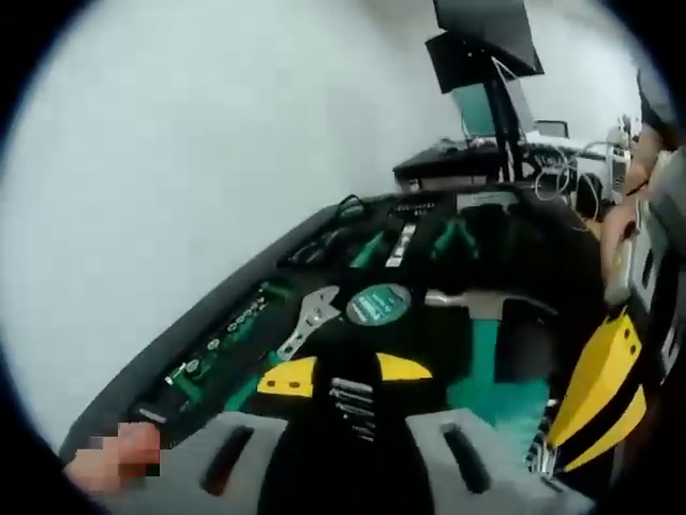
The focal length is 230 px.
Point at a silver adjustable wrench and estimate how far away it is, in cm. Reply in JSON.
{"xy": [308, 319], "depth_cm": 19.4}
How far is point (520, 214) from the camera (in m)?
0.243
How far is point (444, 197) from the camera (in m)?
0.388
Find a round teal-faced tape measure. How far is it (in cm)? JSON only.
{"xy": [376, 305], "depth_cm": 18.1}
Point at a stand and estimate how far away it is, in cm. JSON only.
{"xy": [504, 123], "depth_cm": 64.4}
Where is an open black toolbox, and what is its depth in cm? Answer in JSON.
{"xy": [322, 241], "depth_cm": 37.5}
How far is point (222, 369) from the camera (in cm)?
15.7
